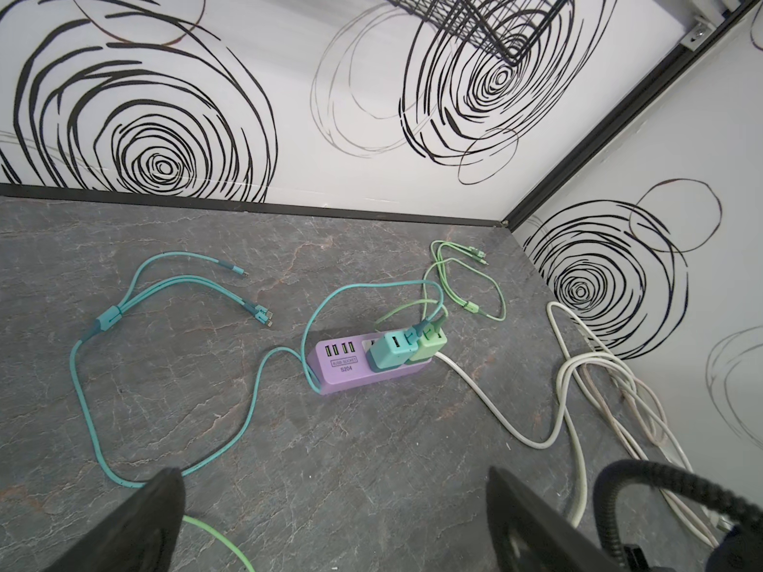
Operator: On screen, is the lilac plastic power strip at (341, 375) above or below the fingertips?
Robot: above
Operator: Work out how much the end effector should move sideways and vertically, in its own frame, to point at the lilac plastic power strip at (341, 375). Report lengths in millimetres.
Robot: 10 millimetres to the right, 147 millimetres down
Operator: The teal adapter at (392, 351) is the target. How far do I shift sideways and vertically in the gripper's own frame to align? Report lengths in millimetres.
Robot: 64 millimetres to the right, 116 millimetres down
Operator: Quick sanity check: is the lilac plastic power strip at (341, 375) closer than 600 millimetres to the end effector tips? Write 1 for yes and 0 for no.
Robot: 1
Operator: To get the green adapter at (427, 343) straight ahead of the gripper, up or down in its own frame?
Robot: down
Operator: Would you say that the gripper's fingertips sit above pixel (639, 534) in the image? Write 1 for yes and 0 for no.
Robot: 1
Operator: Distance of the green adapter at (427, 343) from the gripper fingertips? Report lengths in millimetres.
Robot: roughly 300 millimetres
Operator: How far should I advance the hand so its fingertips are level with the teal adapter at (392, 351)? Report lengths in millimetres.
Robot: roughly 222 millimetres
